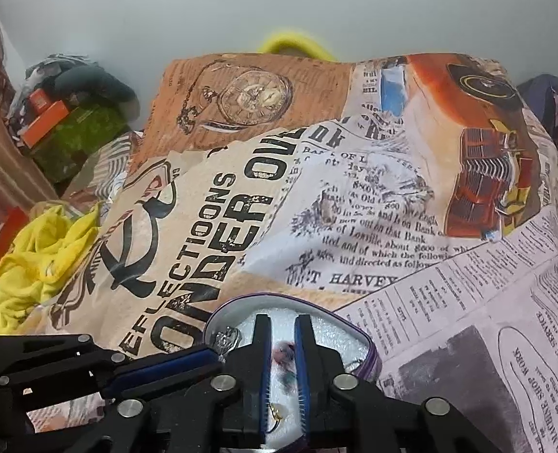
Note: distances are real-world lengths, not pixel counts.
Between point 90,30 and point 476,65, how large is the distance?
5.585 feet

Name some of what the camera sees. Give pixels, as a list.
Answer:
- gold earring (275, 412)

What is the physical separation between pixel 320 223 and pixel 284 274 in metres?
0.049

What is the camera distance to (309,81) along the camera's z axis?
52.7 cm

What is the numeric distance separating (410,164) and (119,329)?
0.300 metres

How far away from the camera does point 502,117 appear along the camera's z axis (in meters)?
0.342

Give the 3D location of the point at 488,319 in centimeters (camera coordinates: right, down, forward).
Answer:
(12.8, 5.3, 14.2)

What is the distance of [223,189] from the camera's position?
0.283 m

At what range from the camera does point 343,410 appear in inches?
2.69

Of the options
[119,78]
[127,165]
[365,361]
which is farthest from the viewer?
[119,78]

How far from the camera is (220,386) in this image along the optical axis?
0.073 meters

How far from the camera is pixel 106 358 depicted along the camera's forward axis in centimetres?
11.1

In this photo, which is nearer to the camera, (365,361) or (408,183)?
(365,361)

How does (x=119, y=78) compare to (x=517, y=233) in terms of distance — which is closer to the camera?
(x=517, y=233)

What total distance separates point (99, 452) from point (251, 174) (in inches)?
10.18

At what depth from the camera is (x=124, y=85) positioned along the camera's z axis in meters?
1.338

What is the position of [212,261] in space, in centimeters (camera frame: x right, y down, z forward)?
(-5.3, 2.8, 23.5)

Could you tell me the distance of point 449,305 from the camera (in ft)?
0.523
